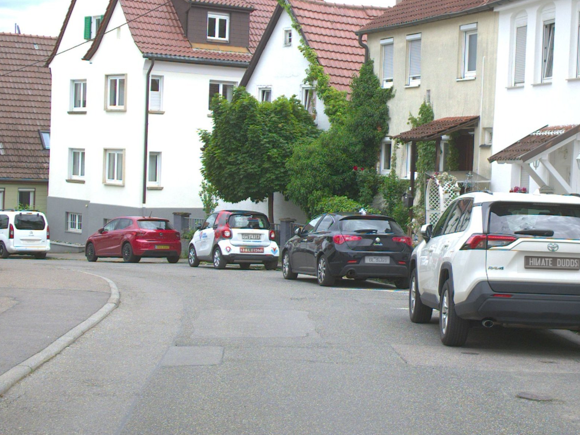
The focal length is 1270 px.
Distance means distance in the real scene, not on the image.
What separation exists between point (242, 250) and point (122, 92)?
1853 centimetres

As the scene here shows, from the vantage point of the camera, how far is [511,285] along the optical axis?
12.6m

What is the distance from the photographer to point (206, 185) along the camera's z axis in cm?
4914

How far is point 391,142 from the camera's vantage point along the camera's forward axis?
34.9 meters

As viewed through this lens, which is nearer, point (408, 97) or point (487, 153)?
point (487, 153)

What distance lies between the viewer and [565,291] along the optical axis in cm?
1254

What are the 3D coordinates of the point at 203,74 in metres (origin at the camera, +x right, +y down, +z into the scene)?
(-3.34, -5.47, 48.75)

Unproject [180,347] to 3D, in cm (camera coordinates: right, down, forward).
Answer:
(-112, 132, 1297)

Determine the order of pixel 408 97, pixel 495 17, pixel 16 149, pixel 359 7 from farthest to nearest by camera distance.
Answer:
pixel 16 149, pixel 359 7, pixel 408 97, pixel 495 17

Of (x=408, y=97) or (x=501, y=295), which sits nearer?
(x=501, y=295)

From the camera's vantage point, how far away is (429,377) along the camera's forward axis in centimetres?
1084

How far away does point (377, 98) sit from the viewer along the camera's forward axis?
35.2m

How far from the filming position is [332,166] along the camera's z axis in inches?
1370

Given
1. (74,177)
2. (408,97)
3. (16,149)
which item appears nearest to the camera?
(408,97)

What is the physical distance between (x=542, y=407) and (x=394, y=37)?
25.8 m

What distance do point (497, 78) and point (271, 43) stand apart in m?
14.0

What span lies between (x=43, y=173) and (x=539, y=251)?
156ft

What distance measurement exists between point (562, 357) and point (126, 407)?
5628mm

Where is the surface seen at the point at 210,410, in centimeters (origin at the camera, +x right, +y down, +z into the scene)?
(-57, 137, 905)

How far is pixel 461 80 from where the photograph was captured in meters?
31.0

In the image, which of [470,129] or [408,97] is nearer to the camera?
[470,129]

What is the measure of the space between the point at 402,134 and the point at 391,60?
2212 mm

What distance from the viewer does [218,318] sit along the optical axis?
52.6ft
